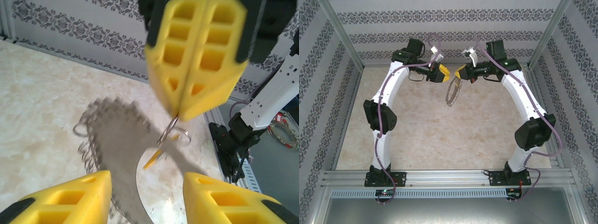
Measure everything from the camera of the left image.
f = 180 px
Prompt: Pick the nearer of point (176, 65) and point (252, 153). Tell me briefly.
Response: Point (176, 65) is nearer the lens.

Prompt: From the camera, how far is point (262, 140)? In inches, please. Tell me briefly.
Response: The camera is 28.1 inches from point (262, 140).

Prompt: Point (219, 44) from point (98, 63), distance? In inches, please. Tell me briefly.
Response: About 27.4 inches, straight-line.

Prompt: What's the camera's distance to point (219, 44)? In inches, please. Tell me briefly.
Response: It's about 3.7 inches away.

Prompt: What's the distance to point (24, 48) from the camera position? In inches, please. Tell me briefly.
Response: I'd say 22.7 inches.

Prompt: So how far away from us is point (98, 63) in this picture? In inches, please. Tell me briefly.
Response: About 28.7 inches.

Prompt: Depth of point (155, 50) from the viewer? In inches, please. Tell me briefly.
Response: 3.7 inches from the camera.

